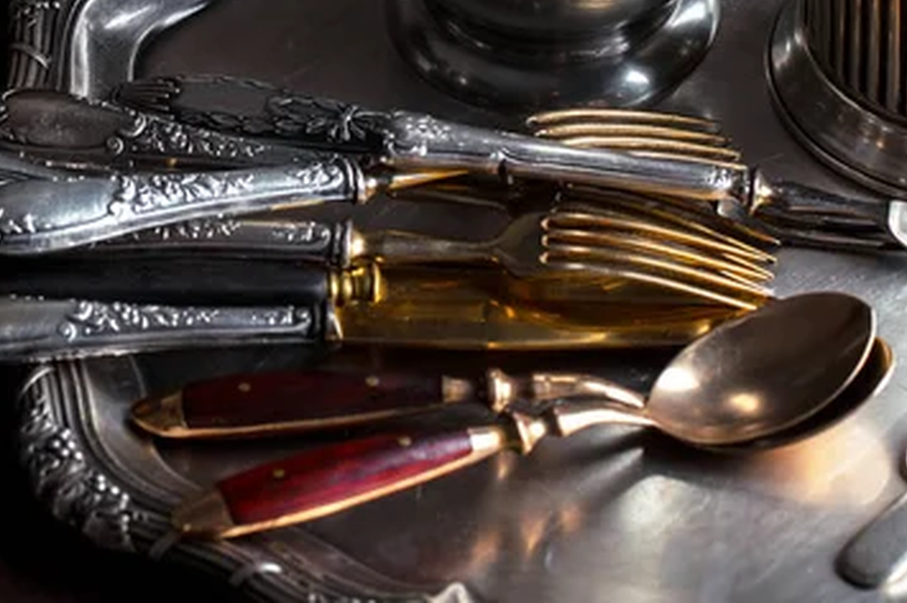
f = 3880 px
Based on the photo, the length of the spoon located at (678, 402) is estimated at 16.1 cm.
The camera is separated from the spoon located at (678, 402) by 86.3 cm.
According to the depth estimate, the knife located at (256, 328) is 87.6 cm from the camera.
